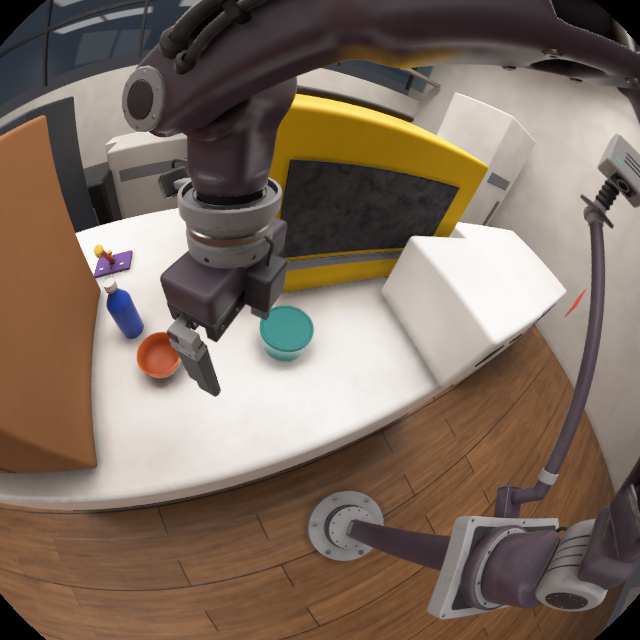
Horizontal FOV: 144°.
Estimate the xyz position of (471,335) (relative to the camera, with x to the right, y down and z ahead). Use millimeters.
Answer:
(324, 33, 476)

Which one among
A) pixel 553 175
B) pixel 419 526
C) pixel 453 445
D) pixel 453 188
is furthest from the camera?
pixel 553 175

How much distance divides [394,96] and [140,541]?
5.132 m

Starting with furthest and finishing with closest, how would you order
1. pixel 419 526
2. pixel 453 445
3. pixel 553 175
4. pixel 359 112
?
1. pixel 553 175
2. pixel 453 445
3. pixel 419 526
4. pixel 359 112

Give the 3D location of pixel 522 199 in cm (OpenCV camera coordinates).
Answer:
(240.0, -142.8, 209.0)

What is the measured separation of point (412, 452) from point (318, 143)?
1426 mm

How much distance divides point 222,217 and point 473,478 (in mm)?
1750

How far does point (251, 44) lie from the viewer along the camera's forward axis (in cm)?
3.6

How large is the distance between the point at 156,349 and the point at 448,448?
1535 millimetres

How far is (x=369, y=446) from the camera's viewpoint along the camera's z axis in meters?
1.188

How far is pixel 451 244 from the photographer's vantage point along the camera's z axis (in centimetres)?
61.9

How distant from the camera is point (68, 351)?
12.36 inches

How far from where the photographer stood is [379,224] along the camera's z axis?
22.99 inches

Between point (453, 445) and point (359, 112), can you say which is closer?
point (359, 112)

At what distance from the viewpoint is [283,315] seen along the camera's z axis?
541mm

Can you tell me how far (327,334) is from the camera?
24.25 inches

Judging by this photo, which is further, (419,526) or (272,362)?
(419,526)

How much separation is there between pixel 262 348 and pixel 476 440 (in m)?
1.550

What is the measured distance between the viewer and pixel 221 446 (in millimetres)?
405

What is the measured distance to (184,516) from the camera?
775mm

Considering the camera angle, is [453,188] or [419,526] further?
[419,526]

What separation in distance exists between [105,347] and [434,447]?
156.5cm

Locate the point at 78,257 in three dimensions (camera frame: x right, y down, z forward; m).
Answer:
(-0.566, -0.146, 0.390)
